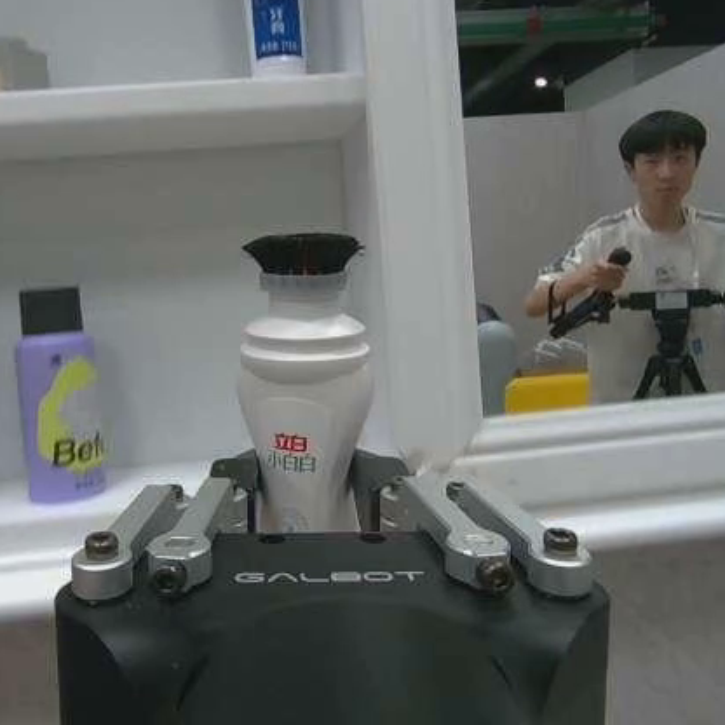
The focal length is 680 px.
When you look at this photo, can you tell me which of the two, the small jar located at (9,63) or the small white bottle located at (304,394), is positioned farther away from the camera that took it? the small jar
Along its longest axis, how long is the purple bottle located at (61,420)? ~0.117 metres
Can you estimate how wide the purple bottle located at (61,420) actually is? ~0.040 metres
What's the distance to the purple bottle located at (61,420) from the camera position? ~0.378 metres
